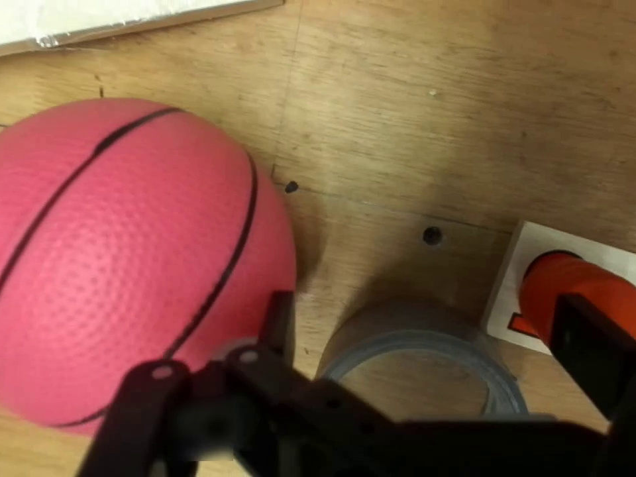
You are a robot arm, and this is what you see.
The real-world distance between the grey tape roll at (412, 318) and point (277, 66) is approximately 13 centimetres.
Relative to point (77, 247), point (583, 34) is further back by 6 centimetres.
How much farther point (534, 231) is than point (287, 277) from the camera: 3 centimetres.
